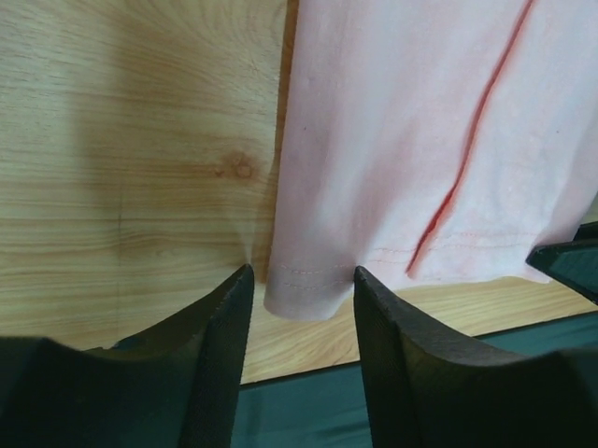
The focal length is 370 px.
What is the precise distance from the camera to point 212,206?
0.439ft

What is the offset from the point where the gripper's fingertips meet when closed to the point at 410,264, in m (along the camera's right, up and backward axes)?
(0.053, 0.002, -0.030)

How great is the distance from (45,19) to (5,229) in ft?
0.205

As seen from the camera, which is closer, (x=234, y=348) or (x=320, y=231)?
(x=234, y=348)

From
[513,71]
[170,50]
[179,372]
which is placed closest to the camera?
[179,372]

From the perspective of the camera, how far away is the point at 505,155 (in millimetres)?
170

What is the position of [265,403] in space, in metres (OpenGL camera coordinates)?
(-0.021, -0.096, -0.197)

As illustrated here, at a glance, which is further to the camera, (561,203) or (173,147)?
(561,203)

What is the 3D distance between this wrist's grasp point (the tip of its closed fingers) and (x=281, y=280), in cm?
0.9

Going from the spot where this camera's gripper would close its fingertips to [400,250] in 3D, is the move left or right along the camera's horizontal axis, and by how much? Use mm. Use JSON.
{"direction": "right", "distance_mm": 46}

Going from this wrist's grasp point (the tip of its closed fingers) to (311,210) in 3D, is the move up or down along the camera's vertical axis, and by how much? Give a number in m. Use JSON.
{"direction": "up", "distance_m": 0.027}

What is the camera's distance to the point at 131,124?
111 mm

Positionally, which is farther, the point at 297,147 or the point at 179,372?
the point at 297,147

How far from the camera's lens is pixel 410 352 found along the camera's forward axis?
0.070 metres

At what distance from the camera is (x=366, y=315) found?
0.117 m

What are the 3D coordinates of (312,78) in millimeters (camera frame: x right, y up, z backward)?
(2, 50, -123)

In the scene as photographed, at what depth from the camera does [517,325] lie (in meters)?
0.275

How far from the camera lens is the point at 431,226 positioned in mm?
172

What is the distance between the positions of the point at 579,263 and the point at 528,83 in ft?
0.348

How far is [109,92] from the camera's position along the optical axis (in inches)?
4.14

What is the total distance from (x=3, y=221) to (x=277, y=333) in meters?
0.117

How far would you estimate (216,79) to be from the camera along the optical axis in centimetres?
11.4

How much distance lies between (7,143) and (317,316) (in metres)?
0.127

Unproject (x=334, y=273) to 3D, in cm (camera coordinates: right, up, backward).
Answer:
(1.2, -2.0, -15.8)

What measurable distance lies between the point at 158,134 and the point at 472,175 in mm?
133

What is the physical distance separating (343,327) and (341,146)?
0.104 metres

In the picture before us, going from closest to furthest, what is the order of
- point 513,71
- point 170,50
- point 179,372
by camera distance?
point 179,372, point 170,50, point 513,71
